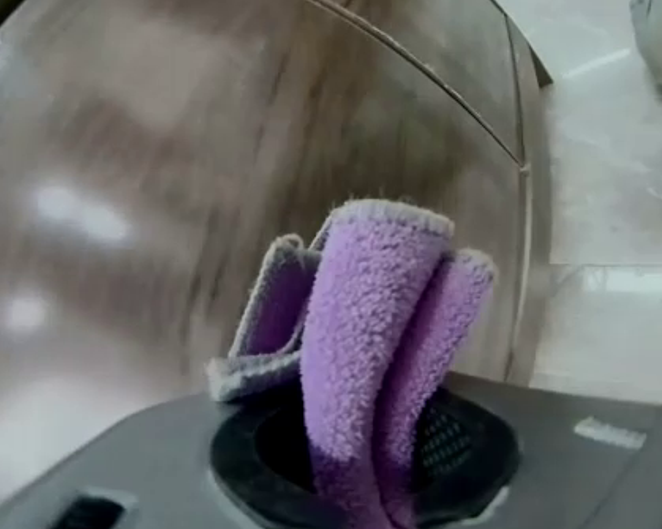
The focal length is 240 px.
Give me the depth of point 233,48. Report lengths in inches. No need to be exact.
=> Roughly 3 in.
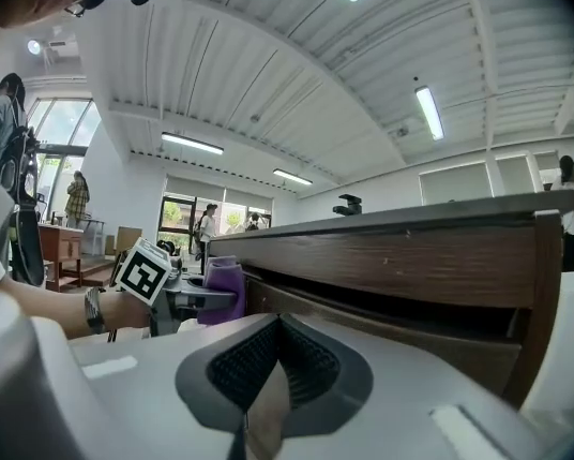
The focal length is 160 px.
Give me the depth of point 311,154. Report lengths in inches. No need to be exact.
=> Roughly 139 in.
